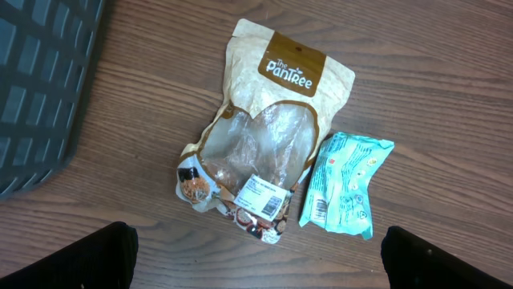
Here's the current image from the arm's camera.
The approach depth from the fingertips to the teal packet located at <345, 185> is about 17.2 cm.
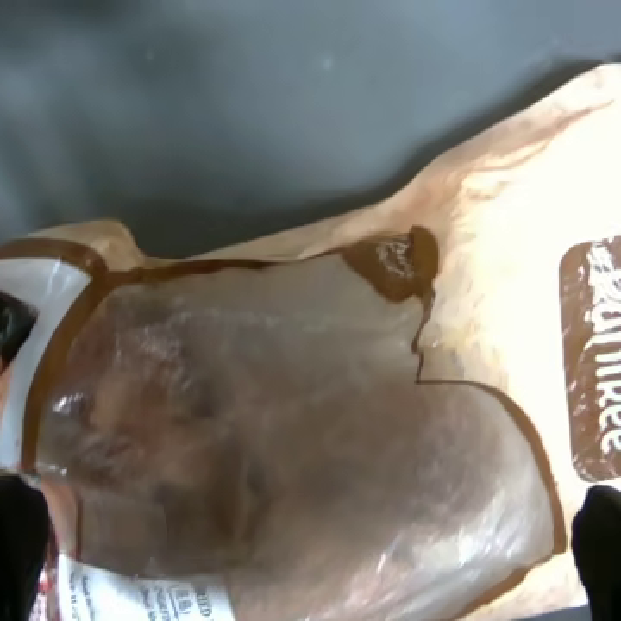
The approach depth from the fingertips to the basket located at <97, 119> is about 7.1 cm.
